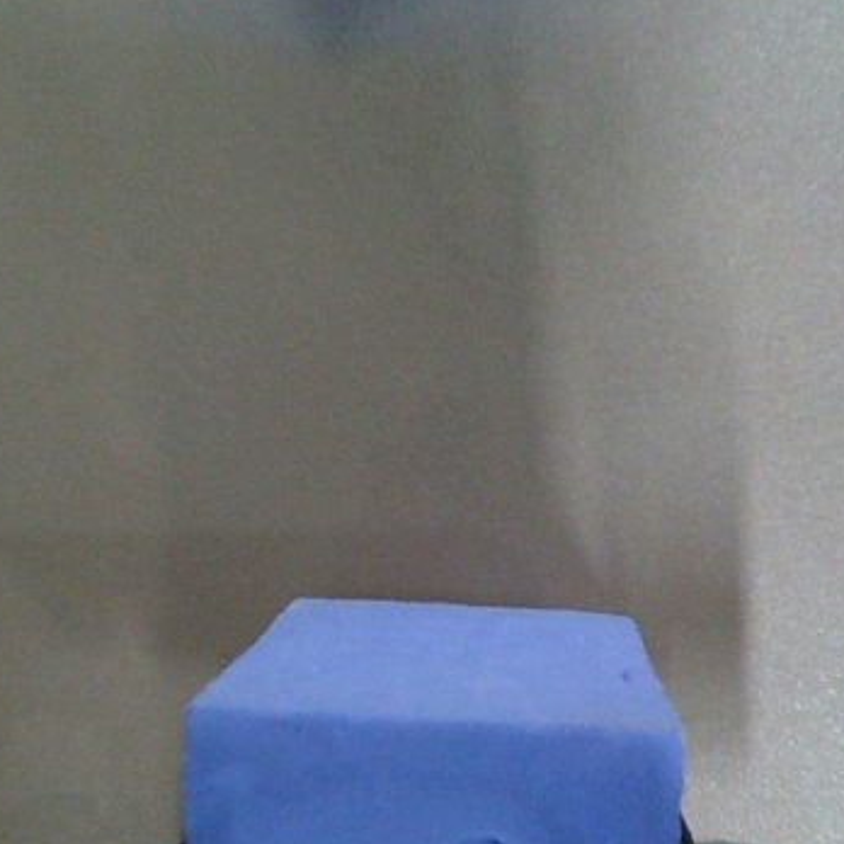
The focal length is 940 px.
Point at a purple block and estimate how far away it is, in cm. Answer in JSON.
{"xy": [435, 787], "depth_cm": 11.0}
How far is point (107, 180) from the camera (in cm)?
17.5
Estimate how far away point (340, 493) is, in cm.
17.1
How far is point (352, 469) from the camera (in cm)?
17.0
